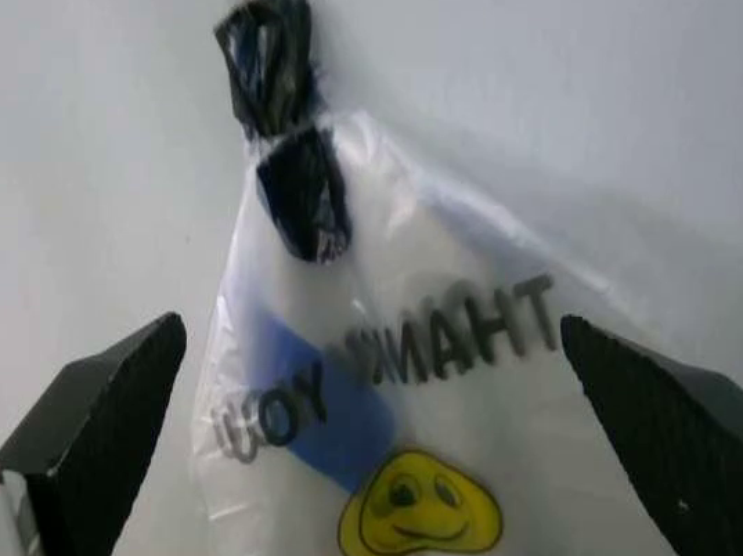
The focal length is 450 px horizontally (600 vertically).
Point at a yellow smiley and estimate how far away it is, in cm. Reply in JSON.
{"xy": [418, 504], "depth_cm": 30.3}
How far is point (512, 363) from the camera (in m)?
0.232
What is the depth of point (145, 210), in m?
0.365
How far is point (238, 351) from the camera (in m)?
0.306
